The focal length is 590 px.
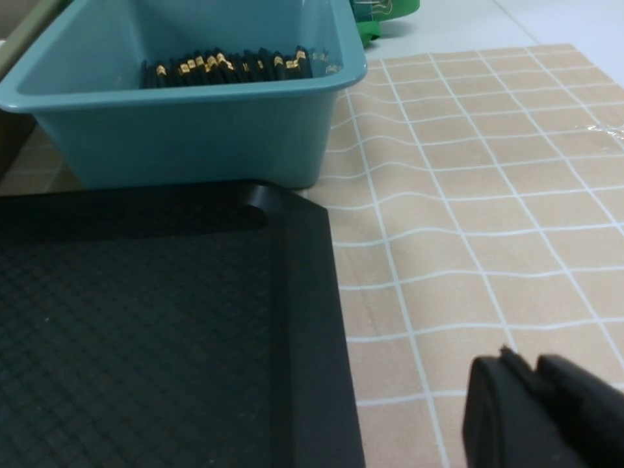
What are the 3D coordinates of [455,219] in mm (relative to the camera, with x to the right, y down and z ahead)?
(93, -9, 383)

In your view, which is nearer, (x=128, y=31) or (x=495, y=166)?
(x=495, y=166)

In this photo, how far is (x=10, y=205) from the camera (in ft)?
1.29

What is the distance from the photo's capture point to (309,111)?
36.4 centimetres

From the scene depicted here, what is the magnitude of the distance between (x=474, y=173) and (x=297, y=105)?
0.484ft

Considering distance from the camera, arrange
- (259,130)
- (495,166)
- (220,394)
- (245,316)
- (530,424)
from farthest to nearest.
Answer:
(495,166) → (259,130) → (245,316) → (220,394) → (530,424)

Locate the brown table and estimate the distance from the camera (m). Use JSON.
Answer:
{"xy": [491, 214], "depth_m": 0.386}

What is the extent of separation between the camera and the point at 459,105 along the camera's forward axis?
0.52 meters

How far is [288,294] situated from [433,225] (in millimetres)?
131

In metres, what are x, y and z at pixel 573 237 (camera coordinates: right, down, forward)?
(0.159, 0.002, 0.363)

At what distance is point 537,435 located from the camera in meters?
0.09

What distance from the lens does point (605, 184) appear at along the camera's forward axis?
40.8 cm

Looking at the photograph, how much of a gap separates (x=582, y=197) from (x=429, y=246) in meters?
0.12

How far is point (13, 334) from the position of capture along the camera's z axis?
31.5cm

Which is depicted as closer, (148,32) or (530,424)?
(530,424)

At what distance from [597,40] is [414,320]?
471 mm

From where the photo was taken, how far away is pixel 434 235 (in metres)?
0.37

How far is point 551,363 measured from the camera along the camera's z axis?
10.4 centimetres
